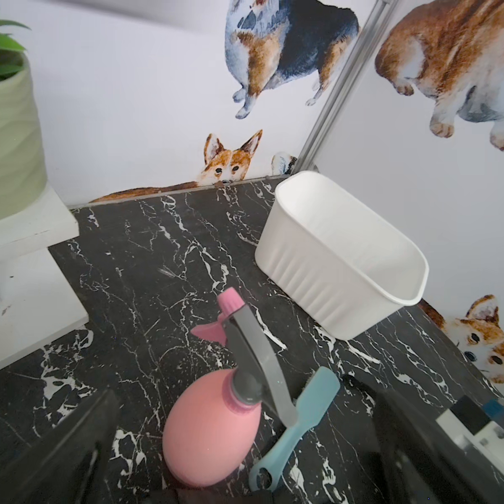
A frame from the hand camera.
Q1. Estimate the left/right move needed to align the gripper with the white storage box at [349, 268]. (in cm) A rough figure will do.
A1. 13 centimeters right.

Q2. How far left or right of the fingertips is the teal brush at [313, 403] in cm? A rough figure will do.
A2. 8 centimeters right.

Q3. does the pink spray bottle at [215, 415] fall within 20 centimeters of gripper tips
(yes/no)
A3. Yes.

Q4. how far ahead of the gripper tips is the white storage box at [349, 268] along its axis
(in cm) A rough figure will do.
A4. Approximately 25 centimeters.

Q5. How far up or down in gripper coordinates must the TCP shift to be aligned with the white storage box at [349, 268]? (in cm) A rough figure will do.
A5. 10 centimeters down.

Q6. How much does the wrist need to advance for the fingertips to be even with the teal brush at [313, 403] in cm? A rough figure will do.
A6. Approximately 17 centimeters.

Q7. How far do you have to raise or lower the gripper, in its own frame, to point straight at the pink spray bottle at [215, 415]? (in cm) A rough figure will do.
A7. 11 centimeters down.

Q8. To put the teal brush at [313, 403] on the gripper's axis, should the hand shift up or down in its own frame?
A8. Down.

